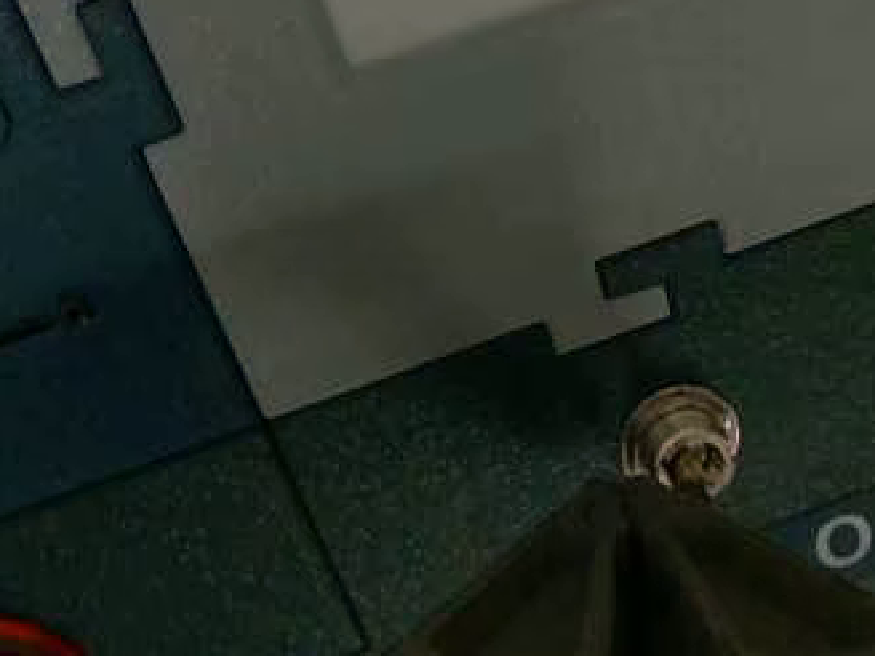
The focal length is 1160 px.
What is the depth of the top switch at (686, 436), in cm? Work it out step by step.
True span ≈ 1.6 cm
Edges: (625, 423), (740, 449)
Span in the image = √((740 − 625)² + (449 − 423)²) = 118 px
Depth = focal length × true span ÷ span in the image = 1160 × 1.6 ÷ 118 = 15.7 cm
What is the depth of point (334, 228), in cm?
13.9
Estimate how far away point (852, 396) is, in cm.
16.3
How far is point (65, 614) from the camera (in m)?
0.150
